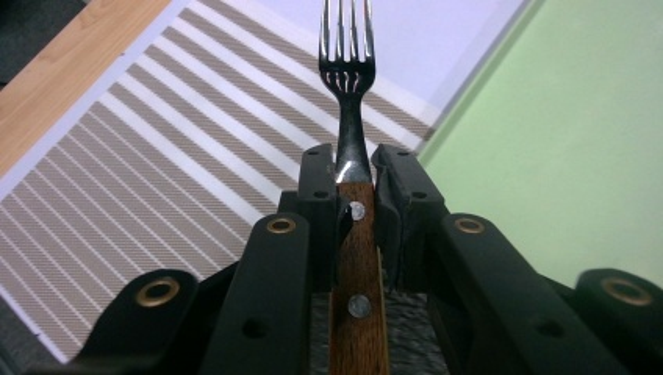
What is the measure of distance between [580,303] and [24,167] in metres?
0.382

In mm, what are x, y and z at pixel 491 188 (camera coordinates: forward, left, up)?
(231, -109, 0)

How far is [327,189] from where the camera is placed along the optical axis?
3.37 inches

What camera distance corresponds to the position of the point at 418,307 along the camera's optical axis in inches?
8.13

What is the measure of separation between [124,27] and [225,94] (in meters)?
0.136

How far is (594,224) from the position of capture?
218 mm

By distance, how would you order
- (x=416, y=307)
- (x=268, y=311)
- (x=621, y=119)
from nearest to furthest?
1. (x=268, y=311)
2. (x=416, y=307)
3. (x=621, y=119)

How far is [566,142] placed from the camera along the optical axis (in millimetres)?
233

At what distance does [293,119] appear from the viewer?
0.872 feet

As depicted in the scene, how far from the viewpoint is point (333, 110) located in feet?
0.865

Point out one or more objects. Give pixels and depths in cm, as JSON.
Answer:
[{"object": "wooden handle", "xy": [355, 313], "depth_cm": 8.7}]

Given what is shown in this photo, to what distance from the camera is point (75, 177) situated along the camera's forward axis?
27.6 centimetres

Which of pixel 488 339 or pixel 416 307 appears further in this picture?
pixel 416 307

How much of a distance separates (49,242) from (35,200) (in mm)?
41

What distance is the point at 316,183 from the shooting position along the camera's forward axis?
0.089 m

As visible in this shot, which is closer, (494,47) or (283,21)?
(494,47)

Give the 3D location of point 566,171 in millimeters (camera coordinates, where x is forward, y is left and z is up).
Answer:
(228, -159, 11)

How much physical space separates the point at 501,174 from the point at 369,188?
6.36 inches
